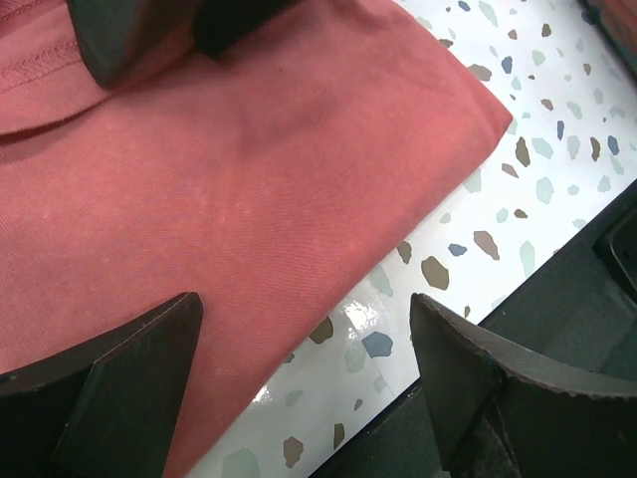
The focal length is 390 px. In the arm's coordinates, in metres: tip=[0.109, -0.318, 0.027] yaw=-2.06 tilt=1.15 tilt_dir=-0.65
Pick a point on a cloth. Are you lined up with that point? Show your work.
Cloth: pixel (251, 179)
Spot straight below the gripper: (298, 308)
Offset right in the image ≈ -0.021 m
Offset up in the image ≈ 0.051 m
Image right, in the arm's axes = (cos(yaw), sin(yaw)) = (cos(-2.06), sin(-2.06)) = (-0.470, -0.883)
Image up, in the arm's axes = (-sin(yaw), cos(yaw)) = (0.883, -0.470)
Move = offset right × image right + offset up × image up = -0.021 × (-0.470, -0.883) + 0.051 × (0.883, -0.470) = (0.055, -0.005) m
Target = tip + move = (0.109, -0.318) + (0.055, -0.005) = (0.164, -0.323) m
Distance to move = √(0.055² + (-0.005)²) = 0.055 m
Lined up (within 0.02 m)? 0.055 ≥ 0.02, so no
